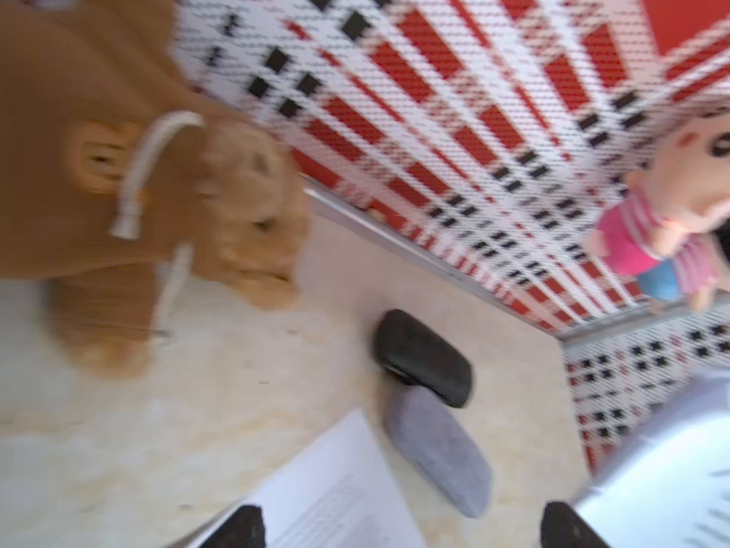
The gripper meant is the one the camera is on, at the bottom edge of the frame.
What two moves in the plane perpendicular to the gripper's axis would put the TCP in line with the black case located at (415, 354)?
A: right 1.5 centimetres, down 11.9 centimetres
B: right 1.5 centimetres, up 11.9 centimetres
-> A
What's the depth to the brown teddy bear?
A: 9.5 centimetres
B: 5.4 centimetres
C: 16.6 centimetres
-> C
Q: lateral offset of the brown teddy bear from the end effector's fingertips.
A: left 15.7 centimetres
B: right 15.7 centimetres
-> A
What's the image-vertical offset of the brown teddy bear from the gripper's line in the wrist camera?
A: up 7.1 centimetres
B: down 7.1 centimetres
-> A
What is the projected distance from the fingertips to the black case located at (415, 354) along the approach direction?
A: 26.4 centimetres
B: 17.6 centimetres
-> A
